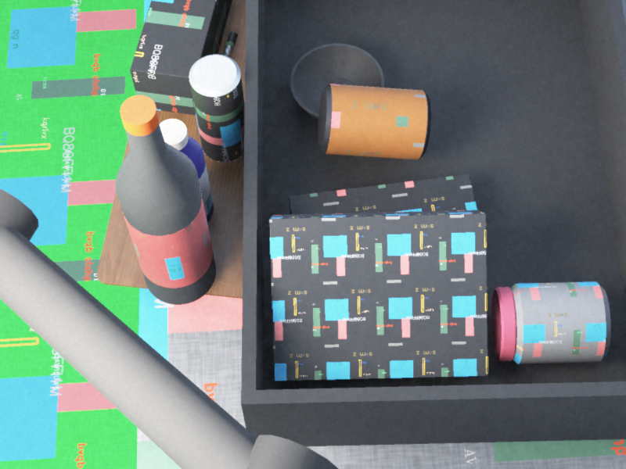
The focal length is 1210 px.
the box located at column 379, row 295 observed depth: 1.152 meters
closer to camera (the battery located at column 230, row 44 vs the jar located at column 551, row 323): The jar
Distance (the spot at pixel column 59, row 306, the jar located at column 551, row 323): 0.471 meters
more distant: the bottle located at column 163, row 209 or the spot at pixel column 127, row 298: The spot at pixel column 127, row 298
estimated 3D distance, the battery located at column 230, row 44 to the bottle located at column 163, row 209: 0.374 meters
camera-nearest of the spot at pixel column 250, row 202 and the spot at pixel column 65, row 366: The spot at pixel column 250, row 202
the spot at pixel column 468, row 317 camera depth: 1.153 meters
which farther the spot at pixel column 59, row 306 vs the spot at pixel column 361, row 239: The spot at pixel column 361, row 239
